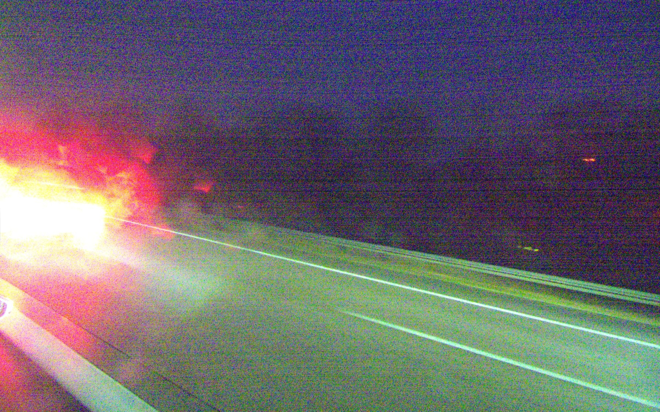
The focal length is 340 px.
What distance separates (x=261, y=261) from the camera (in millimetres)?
10094

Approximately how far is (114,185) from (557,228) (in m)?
40.2

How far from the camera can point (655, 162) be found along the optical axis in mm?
15105

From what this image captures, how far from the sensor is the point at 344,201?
23384mm

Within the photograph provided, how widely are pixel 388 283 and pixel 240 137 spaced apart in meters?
20.4

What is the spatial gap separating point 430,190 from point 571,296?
447 inches

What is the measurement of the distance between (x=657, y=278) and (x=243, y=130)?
85.6 ft

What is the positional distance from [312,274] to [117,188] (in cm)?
3634

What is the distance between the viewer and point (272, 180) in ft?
81.7

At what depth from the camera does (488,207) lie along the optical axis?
61.1 feet

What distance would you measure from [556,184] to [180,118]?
28376 mm

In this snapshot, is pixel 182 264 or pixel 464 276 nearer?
pixel 182 264

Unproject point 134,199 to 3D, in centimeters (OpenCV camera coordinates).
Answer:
(-1862, -143, 3205)

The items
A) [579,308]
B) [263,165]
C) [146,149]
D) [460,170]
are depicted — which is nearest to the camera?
[579,308]

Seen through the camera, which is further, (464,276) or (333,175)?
(333,175)

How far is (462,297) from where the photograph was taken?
8.61 metres

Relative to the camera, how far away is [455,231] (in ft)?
69.1

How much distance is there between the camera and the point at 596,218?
14.5m

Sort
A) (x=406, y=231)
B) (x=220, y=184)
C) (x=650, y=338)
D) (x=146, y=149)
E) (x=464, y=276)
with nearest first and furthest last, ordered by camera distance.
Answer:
(x=650, y=338) → (x=464, y=276) → (x=406, y=231) → (x=220, y=184) → (x=146, y=149)

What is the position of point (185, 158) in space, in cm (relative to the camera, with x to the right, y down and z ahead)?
(-1355, -511, 3155)

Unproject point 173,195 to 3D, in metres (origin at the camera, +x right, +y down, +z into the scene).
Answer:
(-14.28, -1.72, 30.68)

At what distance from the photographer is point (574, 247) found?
17794 millimetres

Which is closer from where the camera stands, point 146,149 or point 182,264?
point 182,264
